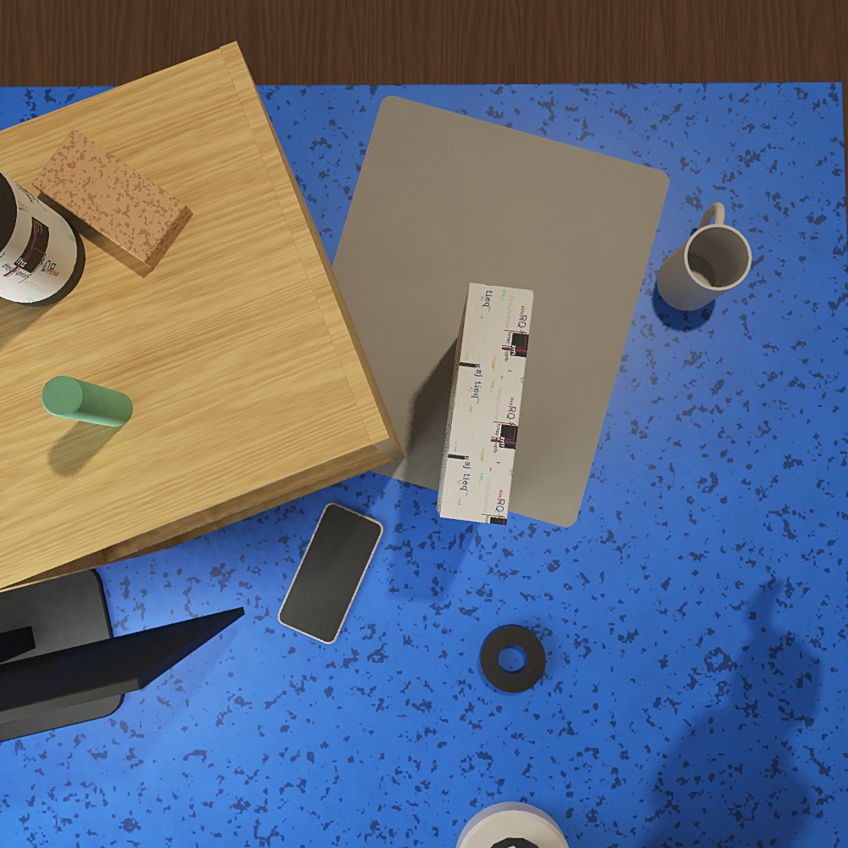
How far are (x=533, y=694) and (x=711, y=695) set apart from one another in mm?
196

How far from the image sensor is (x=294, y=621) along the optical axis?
1.011 m

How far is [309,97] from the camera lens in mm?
1057

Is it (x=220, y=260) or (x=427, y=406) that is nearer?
(x=220, y=260)

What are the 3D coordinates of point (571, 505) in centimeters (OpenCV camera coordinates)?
(16.4, 9.1, 102.6)

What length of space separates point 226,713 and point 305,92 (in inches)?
27.73

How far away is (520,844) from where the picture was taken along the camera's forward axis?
95.2 centimetres

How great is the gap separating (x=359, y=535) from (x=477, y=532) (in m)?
0.130

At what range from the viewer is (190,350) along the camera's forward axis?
0.589m

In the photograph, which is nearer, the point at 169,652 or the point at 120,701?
the point at 169,652

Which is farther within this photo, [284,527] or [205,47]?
[205,47]

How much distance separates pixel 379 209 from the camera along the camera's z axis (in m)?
1.048

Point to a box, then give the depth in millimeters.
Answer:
(485, 404), 751 millimeters

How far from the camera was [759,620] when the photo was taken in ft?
3.339

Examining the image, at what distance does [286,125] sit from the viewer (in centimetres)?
105.5

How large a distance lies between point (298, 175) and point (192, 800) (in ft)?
2.310

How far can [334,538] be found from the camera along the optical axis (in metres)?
1.016

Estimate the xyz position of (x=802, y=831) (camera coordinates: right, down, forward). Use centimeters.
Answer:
(41.2, 44.4, 100.3)
